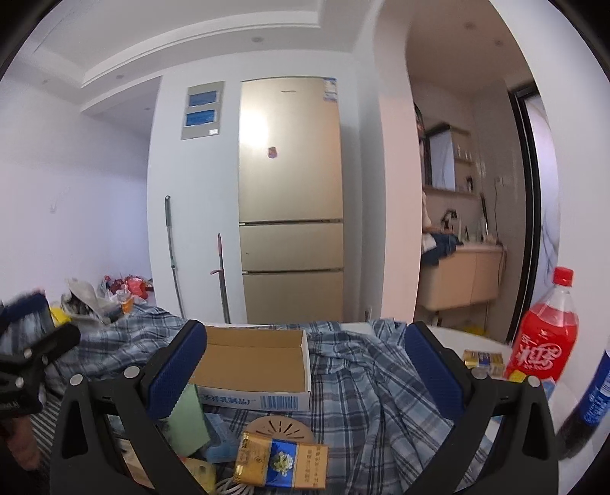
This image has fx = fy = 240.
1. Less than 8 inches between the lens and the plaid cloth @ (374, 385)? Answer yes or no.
no
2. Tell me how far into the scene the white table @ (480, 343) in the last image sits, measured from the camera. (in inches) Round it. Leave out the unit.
15
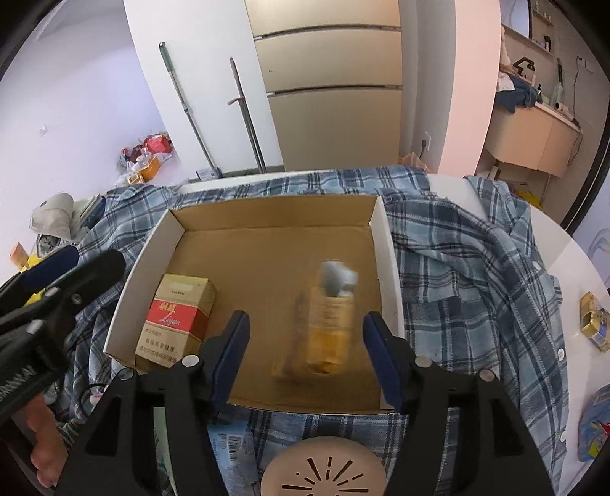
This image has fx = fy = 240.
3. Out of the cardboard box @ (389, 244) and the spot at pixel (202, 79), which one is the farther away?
spot at pixel (202, 79)
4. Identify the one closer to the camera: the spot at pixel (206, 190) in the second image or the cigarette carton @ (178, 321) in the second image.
cigarette carton @ (178, 321) in the second image
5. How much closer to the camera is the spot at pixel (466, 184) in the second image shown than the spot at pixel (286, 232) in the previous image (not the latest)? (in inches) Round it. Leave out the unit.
35
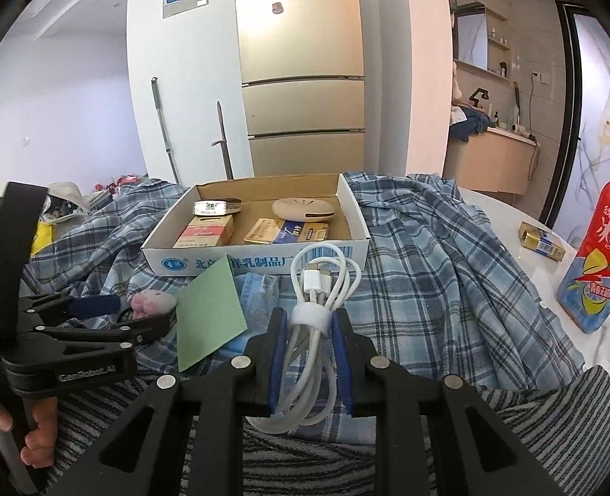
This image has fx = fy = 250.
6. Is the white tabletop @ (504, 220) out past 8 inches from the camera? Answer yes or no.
yes
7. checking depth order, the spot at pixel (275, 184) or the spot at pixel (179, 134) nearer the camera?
spot at pixel (275, 184)
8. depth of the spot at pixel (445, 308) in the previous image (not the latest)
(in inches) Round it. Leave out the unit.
7
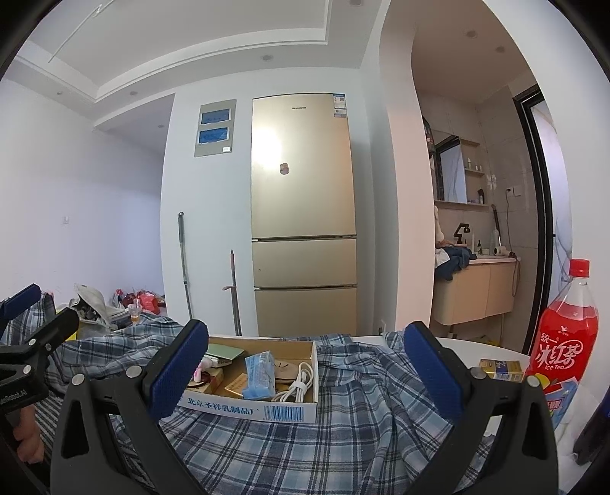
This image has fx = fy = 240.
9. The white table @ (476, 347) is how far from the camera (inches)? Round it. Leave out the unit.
15
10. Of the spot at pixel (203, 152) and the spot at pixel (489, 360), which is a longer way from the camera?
spot at pixel (203, 152)
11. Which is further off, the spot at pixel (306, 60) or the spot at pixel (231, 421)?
spot at pixel (306, 60)
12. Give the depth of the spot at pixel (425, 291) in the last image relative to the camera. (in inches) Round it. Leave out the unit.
49
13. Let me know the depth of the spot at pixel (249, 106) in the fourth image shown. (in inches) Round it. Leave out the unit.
63
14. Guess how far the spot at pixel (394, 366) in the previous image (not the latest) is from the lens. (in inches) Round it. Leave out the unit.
3
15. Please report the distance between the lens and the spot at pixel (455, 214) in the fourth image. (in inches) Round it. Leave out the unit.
63
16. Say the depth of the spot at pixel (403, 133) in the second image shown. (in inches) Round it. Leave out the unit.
50
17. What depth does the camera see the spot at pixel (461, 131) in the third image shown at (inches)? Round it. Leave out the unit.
40
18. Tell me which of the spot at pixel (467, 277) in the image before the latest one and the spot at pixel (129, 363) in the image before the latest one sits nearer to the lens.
spot at pixel (129, 363) in the image before the latest one
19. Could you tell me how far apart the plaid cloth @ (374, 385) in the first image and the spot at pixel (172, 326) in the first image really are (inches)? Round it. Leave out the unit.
19
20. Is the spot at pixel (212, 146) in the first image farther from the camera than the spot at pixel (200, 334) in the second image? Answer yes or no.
yes
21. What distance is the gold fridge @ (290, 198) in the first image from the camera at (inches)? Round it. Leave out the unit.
44
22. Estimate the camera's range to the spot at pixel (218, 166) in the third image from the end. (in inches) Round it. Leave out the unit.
64
